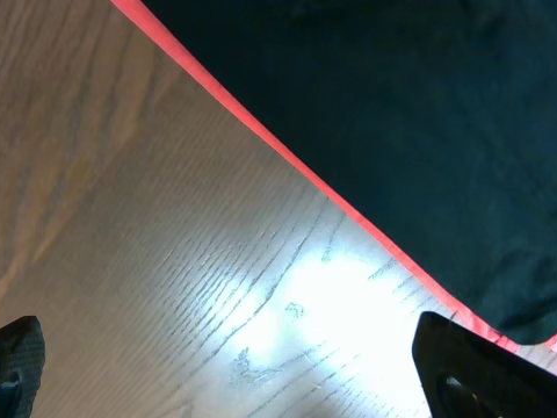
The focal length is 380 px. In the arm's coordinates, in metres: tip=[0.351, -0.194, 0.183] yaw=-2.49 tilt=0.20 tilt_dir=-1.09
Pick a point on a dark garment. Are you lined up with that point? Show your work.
Dark garment: pixel (428, 96)
Spot straight below the gripper: (217, 195)
Offset right in the image ≈ 0.147 m
Offset up in the image ≈ 0.073 m
Image right, in the arm's axes = (cos(yaw), sin(yaw)) = (cos(-2.49), sin(-2.49)) = (-0.795, -0.606)
Image up, in the arm's axes = (-sin(yaw), cos(yaw)) = (0.606, -0.795)
Move = offset right × image right + offset up × image up = 0.147 × (-0.795, -0.606) + 0.073 × (0.606, -0.795) = (-0.073, -0.147) m
Target = tip + move = (0.351, -0.194) + (-0.073, -0.147) = (0.278, -0.341) m
Length of the move = √((-0.073)² + (-0.147)²) = 0.164 m
Lined up (within 0.02 m)? 0.164 ≥ 0.02, so no
